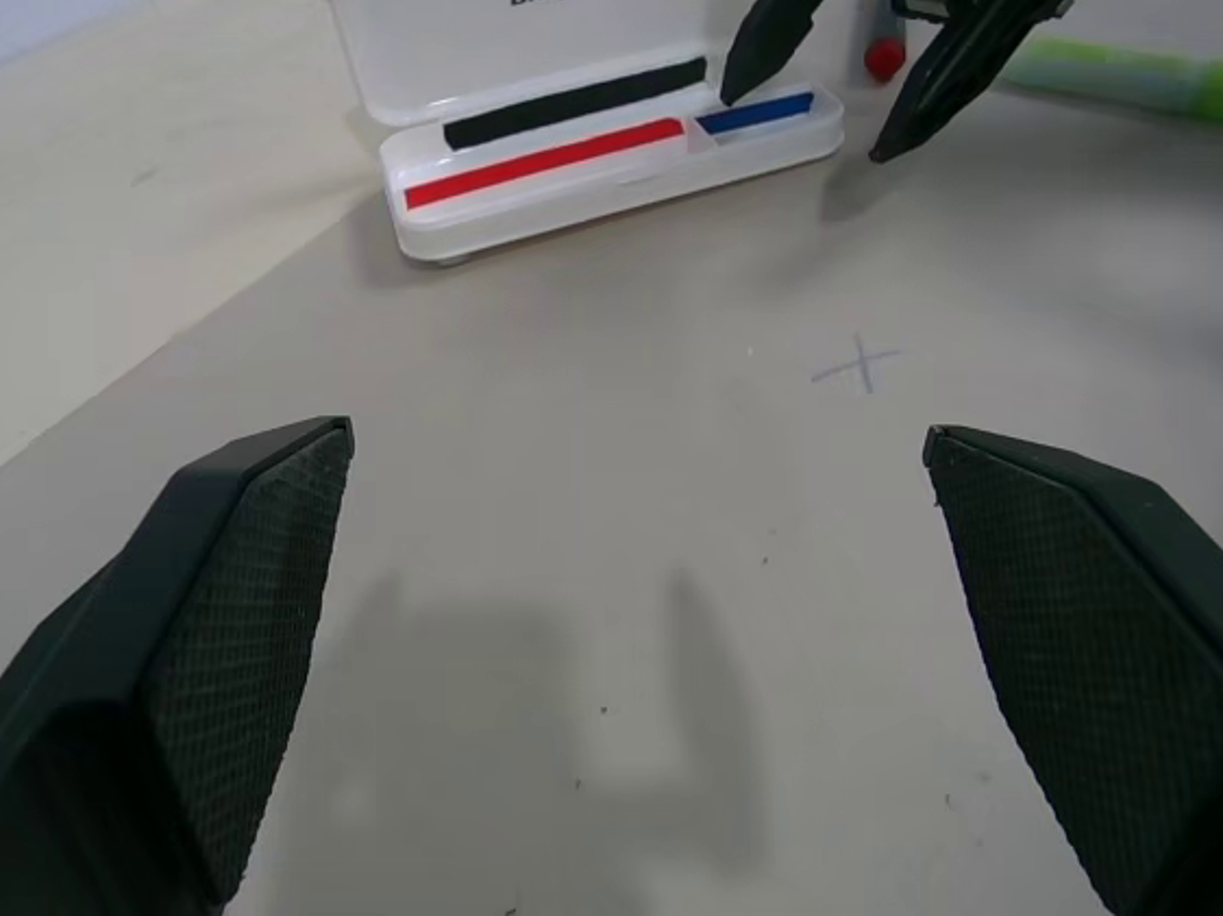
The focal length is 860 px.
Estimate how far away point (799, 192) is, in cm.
32.4
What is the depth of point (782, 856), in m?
0.167
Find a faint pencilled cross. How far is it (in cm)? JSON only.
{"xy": [862, 360], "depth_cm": 25.8}
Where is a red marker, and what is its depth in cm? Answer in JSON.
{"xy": [878, 44], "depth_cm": 37.4}
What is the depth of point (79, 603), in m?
0.064
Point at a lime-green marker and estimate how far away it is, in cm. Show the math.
Location: (1217, 90)
Edge pixels: (1140, 106), (1146, 52)
Span in pixels = sqrt((1146 - 1140)^2 + (106 - 52)^2) = 54 px
True span ≈ 2.1 cm
Depth = focal length * true span / span in pixels = 860 * 2.1 / 54 = 33.4 cm
